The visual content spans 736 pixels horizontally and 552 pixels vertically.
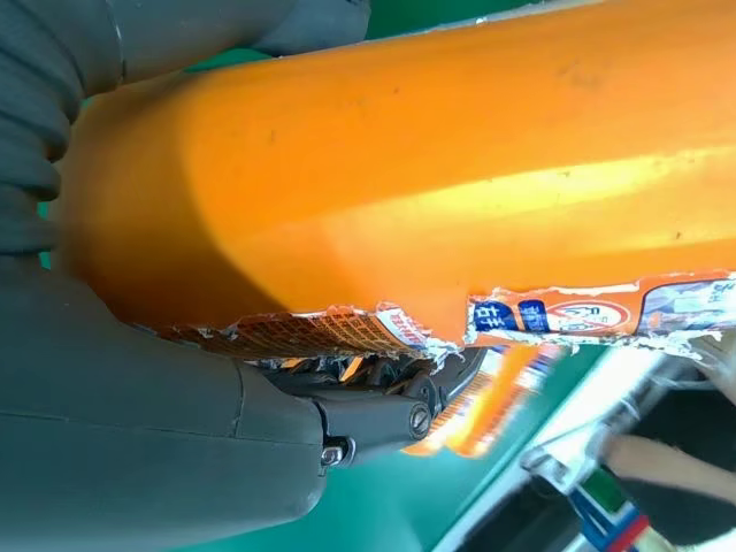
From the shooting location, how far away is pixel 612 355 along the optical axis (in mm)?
689

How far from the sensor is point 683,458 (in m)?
0.950

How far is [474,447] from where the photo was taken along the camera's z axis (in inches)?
16.16

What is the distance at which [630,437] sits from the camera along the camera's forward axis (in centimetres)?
101.8
